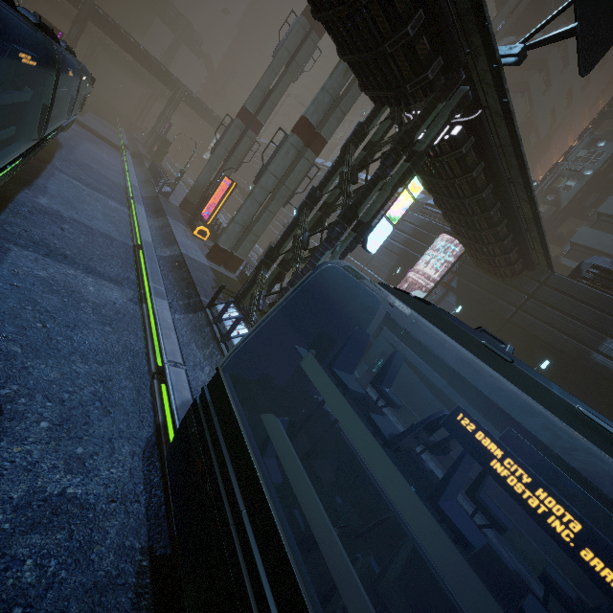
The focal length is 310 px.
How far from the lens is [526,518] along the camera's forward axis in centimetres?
1490

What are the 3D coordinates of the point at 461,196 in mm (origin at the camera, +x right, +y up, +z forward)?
(6703, 4752, 13281)

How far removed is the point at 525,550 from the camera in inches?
149

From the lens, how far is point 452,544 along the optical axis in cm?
252

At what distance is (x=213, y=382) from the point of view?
209 inches

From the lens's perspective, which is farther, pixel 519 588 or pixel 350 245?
pixel 350 245

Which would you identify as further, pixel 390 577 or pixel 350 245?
pixel 350 245

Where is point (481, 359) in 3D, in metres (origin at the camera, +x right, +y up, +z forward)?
(2.06, -0.63, 3.61)

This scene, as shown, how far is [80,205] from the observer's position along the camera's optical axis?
16.4 m

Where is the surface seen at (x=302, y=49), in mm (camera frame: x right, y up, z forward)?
(-350, 20911, 24922)

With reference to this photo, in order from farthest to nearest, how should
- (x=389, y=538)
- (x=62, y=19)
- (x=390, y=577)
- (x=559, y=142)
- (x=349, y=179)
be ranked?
(x=62, y=19) > (x=559, y=142) > (x=349, y=179) > (x=389, y=538) > (x=390, y=577)

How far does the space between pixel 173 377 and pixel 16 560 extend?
14.7ft

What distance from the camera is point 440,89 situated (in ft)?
32.7

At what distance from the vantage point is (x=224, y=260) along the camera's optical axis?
1972cm

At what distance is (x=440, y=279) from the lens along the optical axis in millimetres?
21672

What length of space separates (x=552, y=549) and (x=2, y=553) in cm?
1978

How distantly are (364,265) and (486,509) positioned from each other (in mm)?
25338

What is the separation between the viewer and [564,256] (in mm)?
26141

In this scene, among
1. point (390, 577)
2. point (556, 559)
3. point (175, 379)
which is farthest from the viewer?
point (556, 559)

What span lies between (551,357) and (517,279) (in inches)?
196

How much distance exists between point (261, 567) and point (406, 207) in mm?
11741

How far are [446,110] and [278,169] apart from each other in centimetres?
1026

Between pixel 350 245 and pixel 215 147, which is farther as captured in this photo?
pixel 215 147
